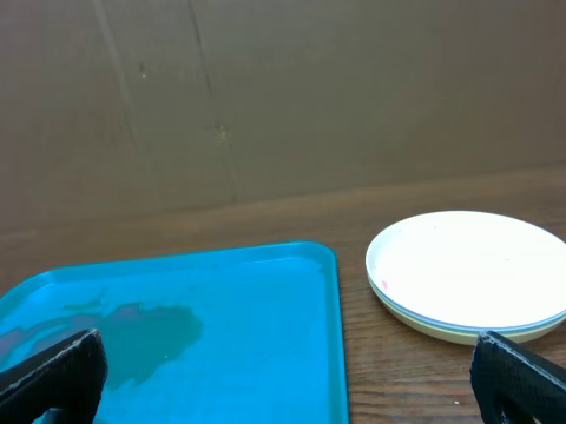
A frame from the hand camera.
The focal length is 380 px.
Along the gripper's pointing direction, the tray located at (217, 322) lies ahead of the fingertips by 0.230m.
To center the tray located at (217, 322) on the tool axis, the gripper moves 0.071m left and 0.190m down.
